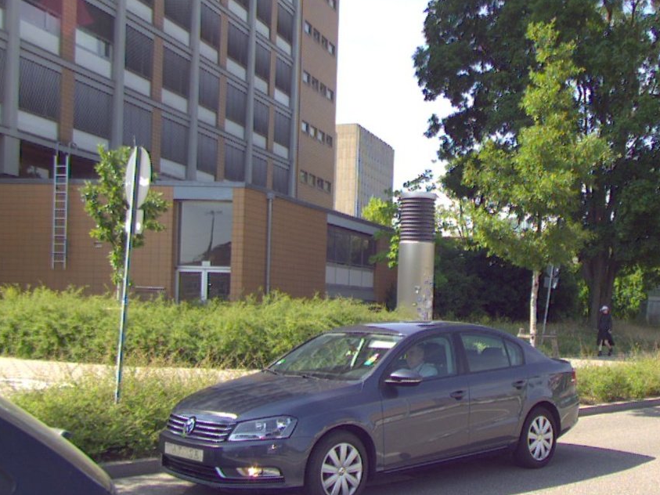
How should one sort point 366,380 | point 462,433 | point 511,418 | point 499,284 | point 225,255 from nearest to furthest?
1. point 366,380
2. point 462,433
3. point 511,418
4. point 225,255
5. point 499,284

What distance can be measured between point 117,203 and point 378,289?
18.2 m

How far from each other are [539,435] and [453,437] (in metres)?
1.36

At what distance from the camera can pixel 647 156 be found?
3119 cm

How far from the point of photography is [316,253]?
2991 centimetres

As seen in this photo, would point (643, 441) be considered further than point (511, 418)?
Yes

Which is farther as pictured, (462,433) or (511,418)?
(511,418)

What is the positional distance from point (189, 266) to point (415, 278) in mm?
9071

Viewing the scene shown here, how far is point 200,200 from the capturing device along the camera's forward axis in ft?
84.9

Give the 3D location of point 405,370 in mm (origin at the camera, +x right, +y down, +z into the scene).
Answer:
(645, 998, 6495)

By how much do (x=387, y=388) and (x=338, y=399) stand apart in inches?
20.9

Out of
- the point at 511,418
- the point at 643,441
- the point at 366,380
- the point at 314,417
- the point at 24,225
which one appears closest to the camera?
the point at 314,417

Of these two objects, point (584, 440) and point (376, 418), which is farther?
point (584, 440)

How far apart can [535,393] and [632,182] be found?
78.2 feet

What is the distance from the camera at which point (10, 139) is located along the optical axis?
1256 inches

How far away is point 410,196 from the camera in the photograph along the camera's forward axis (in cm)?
2013

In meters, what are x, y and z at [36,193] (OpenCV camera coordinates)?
(-10.04, -1.74, 27.19)

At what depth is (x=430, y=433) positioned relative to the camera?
6.60 metres

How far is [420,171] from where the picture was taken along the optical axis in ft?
80.6

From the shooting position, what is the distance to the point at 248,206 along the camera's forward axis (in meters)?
25.4

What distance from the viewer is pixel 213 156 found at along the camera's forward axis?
155 feet

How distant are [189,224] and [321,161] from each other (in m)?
36.2

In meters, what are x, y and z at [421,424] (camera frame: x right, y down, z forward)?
(0.79, 1.46, 6.57)
